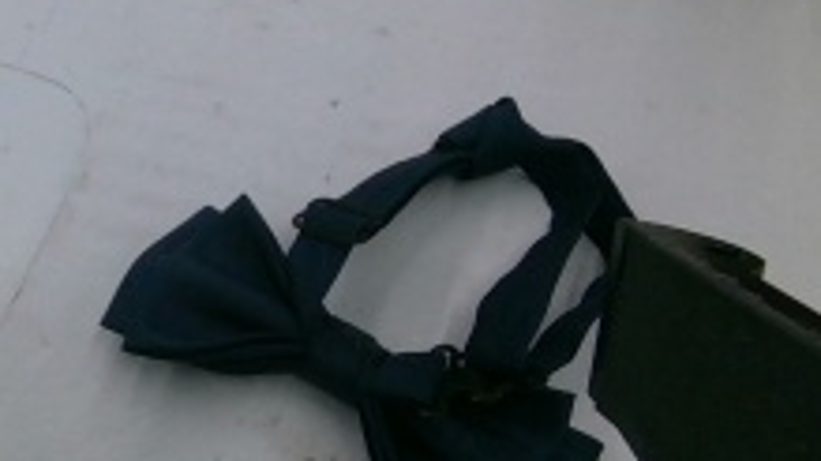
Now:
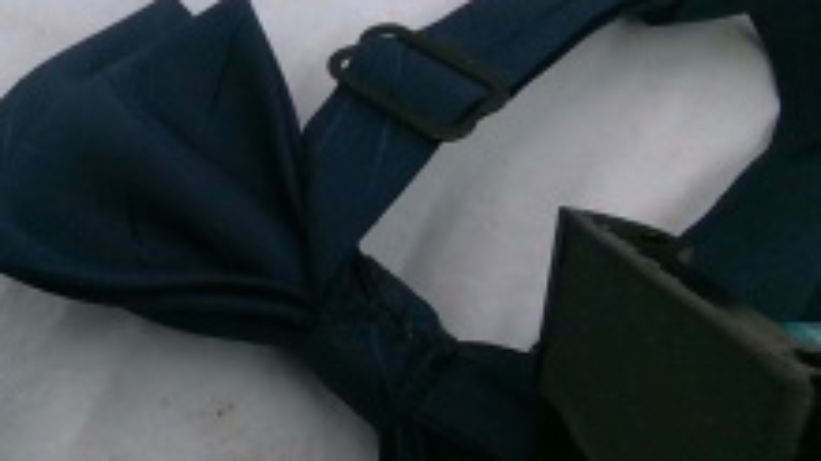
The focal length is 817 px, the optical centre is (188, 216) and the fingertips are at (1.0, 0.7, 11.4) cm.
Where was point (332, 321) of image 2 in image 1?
[316, 347]
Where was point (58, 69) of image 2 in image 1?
[154, 252]
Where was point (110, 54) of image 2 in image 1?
[181, 239]
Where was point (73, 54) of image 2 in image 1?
[161, 243]
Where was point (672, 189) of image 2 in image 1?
[503, 259]
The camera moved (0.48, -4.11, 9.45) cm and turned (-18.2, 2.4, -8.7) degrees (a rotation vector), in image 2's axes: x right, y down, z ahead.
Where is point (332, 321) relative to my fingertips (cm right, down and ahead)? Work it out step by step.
Match in image 1: (316, 347)
Lens distortion: small
Without the rotation = (316, 347) rotated by (18.2, -2.4, 8.7) degrees = (279, 101)
Parallax in y = 101 − 321 = -220 px
Pixels from centre = 101 − 216 = -115 px
Depth = (focal length × move down − pixels from centre × move ahead) / parallax = (817 × (-4.11) − (-115) × 9.45) / (-220) = (-3357.87 − (-1086.75)) / (-220) = -2271.12 / (-220) = 10.3 cm
Right of the camera = (x − centre x) × depth / focal length = (332 − 188) × 10.3 / 817 = 1.8 cm
Down from the camera = (y − centre y) × depth / focal length = (321 − 216) × 10.3 / 817 = 1.3 cm
Offset = (right, down, depth) − fingertips = (1.8, 1.3, 10.3) − (1.0, 0.7, 11.4) = (0.8, 0.6, -1.1) cm
If I closed now, would that point be between the fingertips? yes
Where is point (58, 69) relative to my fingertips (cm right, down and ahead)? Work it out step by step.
Match in image 1: (154, 252)
Lens distortion: small
Without the rotation = (154, 252) rotated by (18.2, -2.4, 8.7) degrees = (133, -21)
Parallax in y = -21 − 69 = -90 px
Pixels from centre = -21 − 216 = -237 px
Depth = (focal length × move down − pixels from centre × move ahead) / parallax = (817 × (-4.11) − (-237) × 9.45) / (-90) = (-3357.87 − (-2239.65)) / (-90) = -1118.22 / (-90) = 12.4 cm
Right of the camera = (x − centre x) × depth / focal length = (58 − 188) × 12.4 / 817 = -2.0 cm
Down from the camera = (y − centre y) × depth / focal length = (69 − 216) × 12.4 / 817 = -2.2 cm
Offset = (right, down, depth) − fingertips = (-2.0, -2.2, 12.4) − (1.0, 0.7, 11.4) = (-3.0, -2.9, 1.0) cm
If I closed now, would that point be between the fingertips? no
